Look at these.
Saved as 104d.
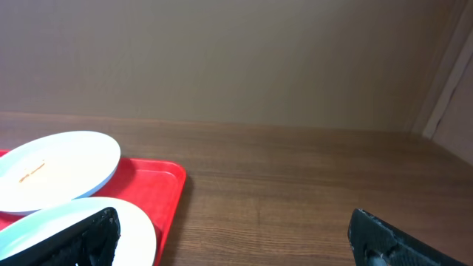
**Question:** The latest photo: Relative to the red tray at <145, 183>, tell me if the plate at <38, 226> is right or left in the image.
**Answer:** left

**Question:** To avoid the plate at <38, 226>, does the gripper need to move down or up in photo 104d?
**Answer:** up

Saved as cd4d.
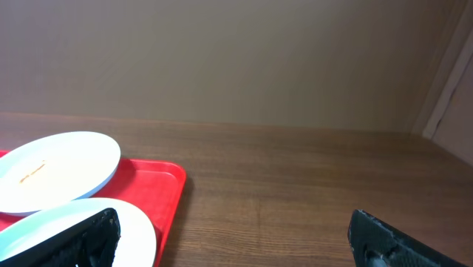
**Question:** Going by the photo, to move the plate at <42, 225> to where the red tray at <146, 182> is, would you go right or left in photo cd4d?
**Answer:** right

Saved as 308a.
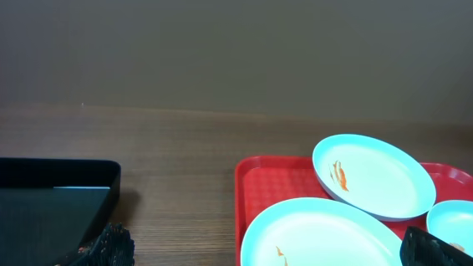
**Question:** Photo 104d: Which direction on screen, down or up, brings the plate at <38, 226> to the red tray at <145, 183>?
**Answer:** up

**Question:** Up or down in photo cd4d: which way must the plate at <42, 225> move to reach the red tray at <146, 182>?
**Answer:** up

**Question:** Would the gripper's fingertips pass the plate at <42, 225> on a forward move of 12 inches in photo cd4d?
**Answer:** yes

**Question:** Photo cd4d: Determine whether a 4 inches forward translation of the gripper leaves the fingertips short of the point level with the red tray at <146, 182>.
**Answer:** yes

